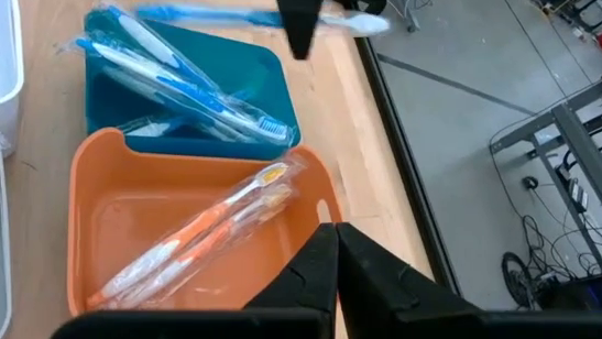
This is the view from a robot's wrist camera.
Question: what depth is the orange toothbrush near column 204, row 240 at
Answer: Approximately 290 millimetres.

Question: So how far is the orange toothbrush near column 204, row 240 from the orange tray near column 110, row 214?
Answer: 81 millimetres or so.

Question: Guess how far the orange tray near column 110, row 214 is from the lens.
Answer: It's roughly 291 millimetres from the lens.

Question: So how far away from us is the surface at column 418, row 79 in this picture?
Answer: Close to 2553 millimetres.

Question: Distance of the surface at column 295, row 93 from the lens?
Answer: 488 millimetres.

Question: Say which is more distant from the camera: the surface at column 152, row 159 or the surface at column 243, row 265.
Answer: I think the surface at column 243, row 265.

Question: distance the surface at column 521, row 192 and the surface at column 492, row 307
Answer: Estimated: 1077 millimetres.

